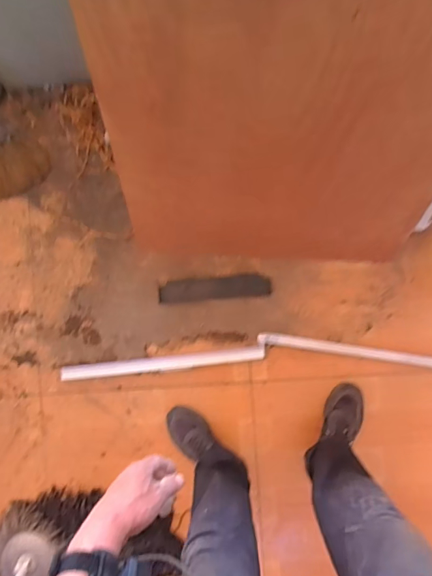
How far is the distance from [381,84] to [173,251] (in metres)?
0.620

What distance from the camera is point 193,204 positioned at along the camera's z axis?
0.981 meters

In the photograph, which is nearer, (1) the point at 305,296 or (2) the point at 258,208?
(2) the point at 258,208

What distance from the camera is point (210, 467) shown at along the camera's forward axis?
38.82 inches

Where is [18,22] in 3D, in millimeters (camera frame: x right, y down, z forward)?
(-502, -675, 1030)

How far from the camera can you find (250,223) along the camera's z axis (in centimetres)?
102.6

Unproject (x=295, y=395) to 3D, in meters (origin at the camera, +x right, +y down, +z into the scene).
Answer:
(0.222, 0.299, 1.126)

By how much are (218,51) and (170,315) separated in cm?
68.3

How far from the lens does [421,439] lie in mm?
1111

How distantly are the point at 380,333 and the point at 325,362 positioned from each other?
169mm

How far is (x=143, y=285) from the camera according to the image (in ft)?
3.689

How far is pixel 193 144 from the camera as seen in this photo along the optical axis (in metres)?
0.814

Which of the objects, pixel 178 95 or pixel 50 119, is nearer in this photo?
pixel 178 95

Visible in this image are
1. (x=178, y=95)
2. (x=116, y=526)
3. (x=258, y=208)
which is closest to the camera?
(x=116, y=526)

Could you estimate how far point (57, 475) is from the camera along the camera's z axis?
1.138 m

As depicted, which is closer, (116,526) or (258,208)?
(116,526)

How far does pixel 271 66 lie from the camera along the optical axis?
0.647m

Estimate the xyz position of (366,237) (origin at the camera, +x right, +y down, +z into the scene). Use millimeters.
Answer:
(367, -123, 987)

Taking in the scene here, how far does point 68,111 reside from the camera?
1.079 m

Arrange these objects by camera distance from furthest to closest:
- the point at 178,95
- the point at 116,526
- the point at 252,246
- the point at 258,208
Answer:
the point at 252,246 → the point at 258,208 → the point at 178,95 → the point at 116,526

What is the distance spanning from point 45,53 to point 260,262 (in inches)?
32.40

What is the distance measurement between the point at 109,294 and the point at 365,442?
2.728ft

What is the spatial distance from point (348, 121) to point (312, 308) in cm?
52.0
